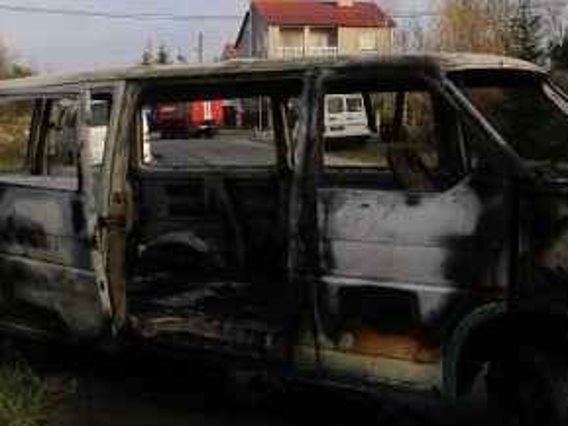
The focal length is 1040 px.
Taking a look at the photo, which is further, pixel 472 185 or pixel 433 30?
pixel 433 30

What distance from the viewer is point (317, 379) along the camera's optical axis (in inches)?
202

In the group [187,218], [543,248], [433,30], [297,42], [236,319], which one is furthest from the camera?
[297,42]

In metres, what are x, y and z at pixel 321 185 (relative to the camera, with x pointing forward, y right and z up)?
(5.04, 0.18, 0.13)

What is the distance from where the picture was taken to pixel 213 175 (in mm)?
6716

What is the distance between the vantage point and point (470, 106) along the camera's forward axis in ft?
15.4

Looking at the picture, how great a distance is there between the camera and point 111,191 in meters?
5.70

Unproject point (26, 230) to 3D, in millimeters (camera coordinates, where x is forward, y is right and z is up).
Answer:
(6243, -1533, -104)

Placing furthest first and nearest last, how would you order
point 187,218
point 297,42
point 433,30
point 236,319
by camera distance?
point 297,42 → point 433,30 → point 187,218 → point 236,319

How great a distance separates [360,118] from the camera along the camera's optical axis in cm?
659

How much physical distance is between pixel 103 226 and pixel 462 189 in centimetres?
209

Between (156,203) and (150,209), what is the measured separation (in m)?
0.06

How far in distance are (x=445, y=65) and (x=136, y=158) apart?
2.50 meters

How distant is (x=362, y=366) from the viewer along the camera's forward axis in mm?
4914

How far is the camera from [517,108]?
6.20 m

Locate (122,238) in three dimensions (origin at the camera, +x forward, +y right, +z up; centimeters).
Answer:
(579, -89, -14)

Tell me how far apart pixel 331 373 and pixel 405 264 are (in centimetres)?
72

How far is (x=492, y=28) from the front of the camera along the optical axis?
1387 inches

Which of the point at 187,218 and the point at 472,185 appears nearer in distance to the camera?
the point at 472,185

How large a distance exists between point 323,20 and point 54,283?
213 feet

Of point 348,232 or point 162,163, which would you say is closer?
point 348,232

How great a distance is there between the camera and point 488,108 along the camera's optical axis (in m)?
6.41

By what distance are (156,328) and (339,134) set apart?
1458 mm
